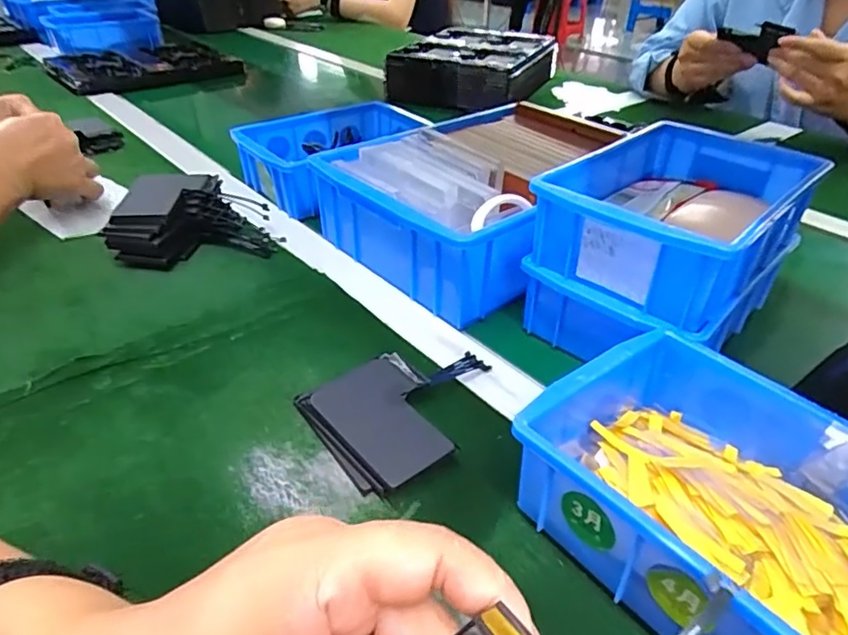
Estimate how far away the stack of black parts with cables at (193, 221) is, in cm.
51.2
